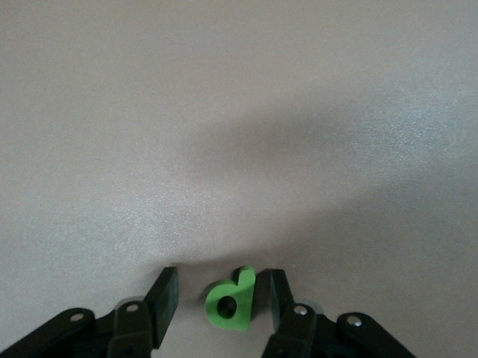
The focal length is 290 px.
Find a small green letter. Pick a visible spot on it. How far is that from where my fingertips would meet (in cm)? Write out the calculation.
Where the fingertips would meet: pixel (223, 291), depth ~ 16.4 cm
Small green letter: pixel (229, 300), depth ~ 15.6 cm
Ahead = object depth - fingertip depth = 15.6 - 16.4 = -0.8 cm
Right of the fingertips ~ 0.4 cm
Down from the fingertips ~ 0.2 cm
Straight-line distance = sqrt(ahead**2 + right**2 + down**2) = sqrt((-0.8)**2 + 0.4**2 + 0.2**2) = 0.9 cm
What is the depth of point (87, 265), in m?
0.158
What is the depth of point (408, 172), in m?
0.153
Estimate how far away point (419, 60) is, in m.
0.153
